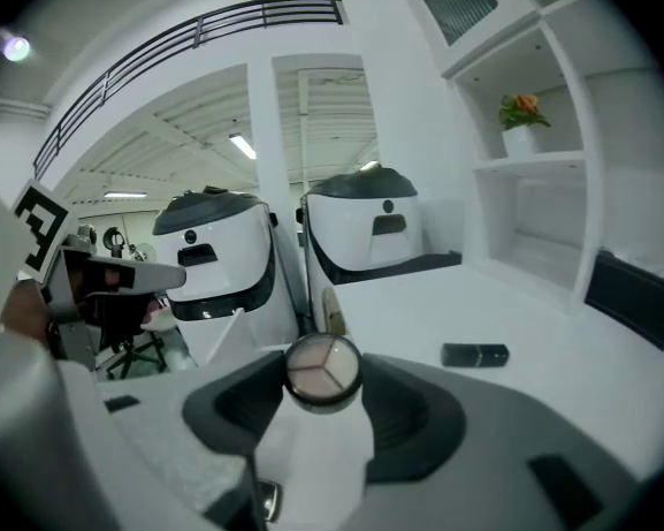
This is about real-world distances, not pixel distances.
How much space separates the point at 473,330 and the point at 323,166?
514.2 centimetres

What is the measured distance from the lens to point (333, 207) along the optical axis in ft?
2.187

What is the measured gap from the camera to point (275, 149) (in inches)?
44.23

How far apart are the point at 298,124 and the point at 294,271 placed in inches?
105.06

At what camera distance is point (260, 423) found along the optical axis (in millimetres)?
66

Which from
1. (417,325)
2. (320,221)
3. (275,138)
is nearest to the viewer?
(417,325)

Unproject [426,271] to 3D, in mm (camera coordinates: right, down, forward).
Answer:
(230, 13, 396)

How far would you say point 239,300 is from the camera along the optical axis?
0.642 m

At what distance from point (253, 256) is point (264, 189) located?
0.762 m

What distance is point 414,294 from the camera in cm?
30.2

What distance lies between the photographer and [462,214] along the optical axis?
0.634m

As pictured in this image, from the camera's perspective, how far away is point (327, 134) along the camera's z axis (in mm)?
3072

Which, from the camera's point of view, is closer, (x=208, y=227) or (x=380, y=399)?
(x=380, y=399)

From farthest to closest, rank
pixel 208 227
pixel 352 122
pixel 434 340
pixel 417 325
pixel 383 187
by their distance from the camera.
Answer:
pixel 352 122 → pixel 383 187 → pixel 208 227 → pixel 417 325 → pixel 434 340

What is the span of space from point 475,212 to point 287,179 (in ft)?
4.076

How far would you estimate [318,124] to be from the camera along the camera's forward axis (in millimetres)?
2643

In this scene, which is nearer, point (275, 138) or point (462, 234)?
point (462, 234)

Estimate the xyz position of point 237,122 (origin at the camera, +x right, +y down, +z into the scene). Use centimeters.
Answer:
(-139.7, -217.3, 198.8)

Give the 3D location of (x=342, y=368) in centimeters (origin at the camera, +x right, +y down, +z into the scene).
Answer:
(0.6, 5.8, 8.9)

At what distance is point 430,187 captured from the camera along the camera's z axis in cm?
79.4

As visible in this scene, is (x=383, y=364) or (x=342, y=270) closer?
(x=383, y=364)

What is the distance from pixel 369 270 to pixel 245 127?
306.1cm

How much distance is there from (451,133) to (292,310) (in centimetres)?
117.9
